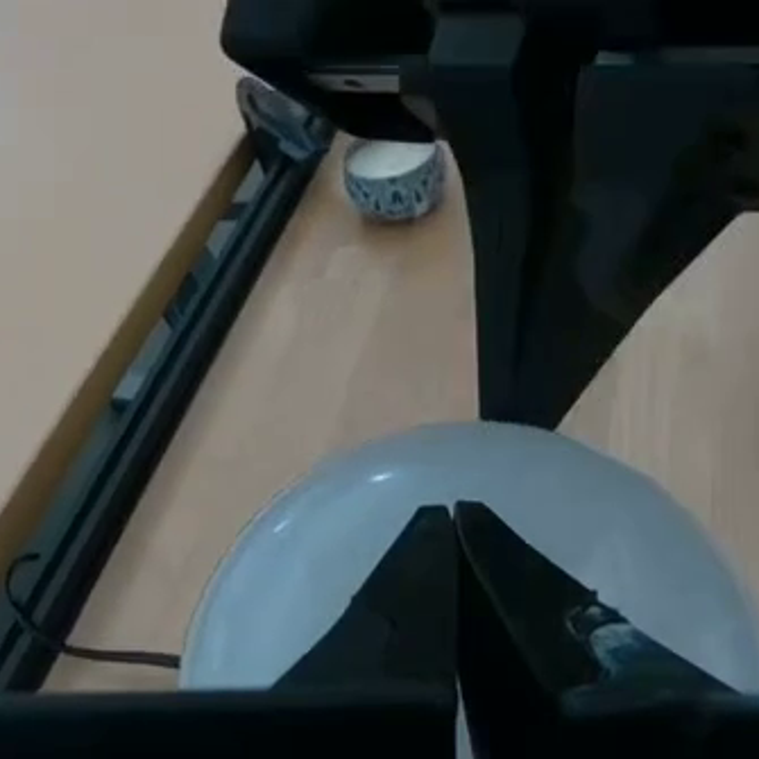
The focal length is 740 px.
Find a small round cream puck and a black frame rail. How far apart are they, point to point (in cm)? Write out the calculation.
Small round cream puck: pixel (393, 168), depth ≈ 41.0 cm
Black frame rail: pixel (5, 660), depth ≈ 30.6 cm
Difference in the image plane ≈ 29.1 cm
Depth difference = 41.0 − 30.6 = 10.4 cm
Straight-line distance = √(difference in the image plane² + depth difference²) = √(29.1² + 10.4²) = 30.9 cm
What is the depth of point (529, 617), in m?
0.071
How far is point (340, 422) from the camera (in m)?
0.361
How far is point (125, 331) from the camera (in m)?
0.386
